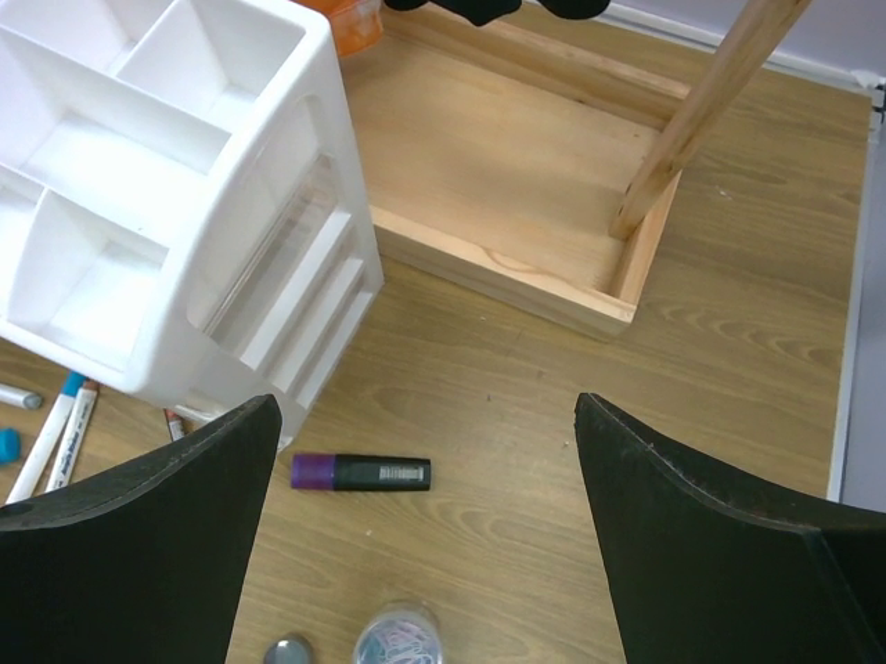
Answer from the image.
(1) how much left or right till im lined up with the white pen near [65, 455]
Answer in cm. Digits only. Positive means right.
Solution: -28.5
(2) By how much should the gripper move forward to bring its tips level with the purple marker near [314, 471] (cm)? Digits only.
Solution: 10.4
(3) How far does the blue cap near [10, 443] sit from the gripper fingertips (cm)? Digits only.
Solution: 42.6
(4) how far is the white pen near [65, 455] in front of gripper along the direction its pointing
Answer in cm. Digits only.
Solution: 11.5
